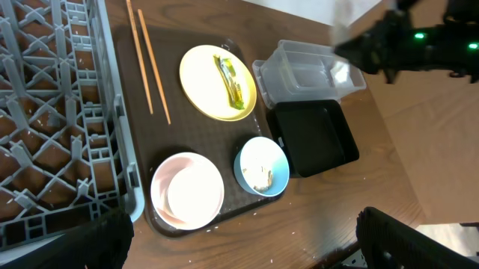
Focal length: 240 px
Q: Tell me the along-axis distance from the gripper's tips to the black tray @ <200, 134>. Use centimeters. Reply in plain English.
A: The along-axis distance from the fingertips to the black tray @ <200, 134> works out to 35.6cm.
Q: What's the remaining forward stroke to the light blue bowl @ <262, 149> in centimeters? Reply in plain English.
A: In the gripper's forward direction, the gap from the tips to the light blue bowl measures 38.1cm.
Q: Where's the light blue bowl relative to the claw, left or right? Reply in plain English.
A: To center on the light blue bowl, the arm must translate right.
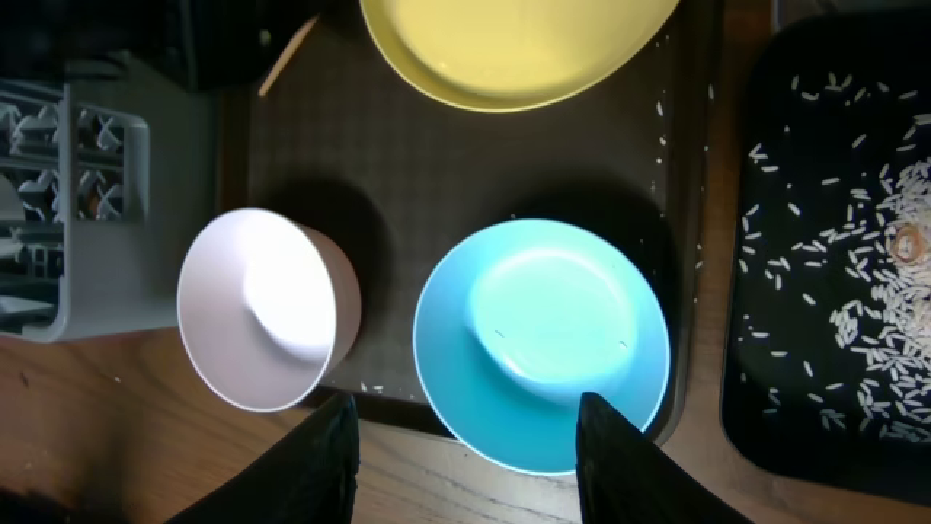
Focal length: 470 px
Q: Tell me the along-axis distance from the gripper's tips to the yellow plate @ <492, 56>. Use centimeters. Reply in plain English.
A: The along-axis distance from the fingertips to the yellow plate works out to 21.7cm.
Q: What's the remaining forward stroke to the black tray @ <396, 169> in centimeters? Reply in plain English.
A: In the gripper's forward direction, the gap from the tips to the black tray @ <396, 169> measures 21.5cm.
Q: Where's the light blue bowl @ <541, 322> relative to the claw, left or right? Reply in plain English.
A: To center on the light blue bowl, the arm must translate right.
